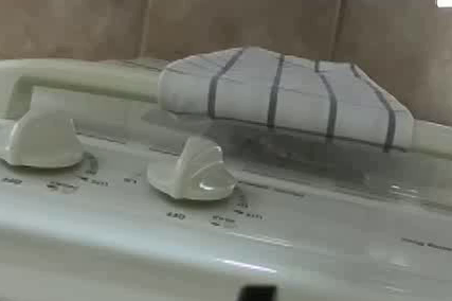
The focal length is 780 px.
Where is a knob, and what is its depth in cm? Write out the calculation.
Pixel: (192, 177)
Endpoints: (166, 196), (222, 158)
Size in the image = √((222 - 166)² + (196 - 158)²) = 68 px
True size ≈ 4.1 cm
Depth = focal length · true size / size in the image = 780 · 4.1 / 68 = 47.0 cm
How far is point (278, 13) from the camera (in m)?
1.228
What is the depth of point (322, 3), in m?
1.226
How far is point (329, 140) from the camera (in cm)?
51.5
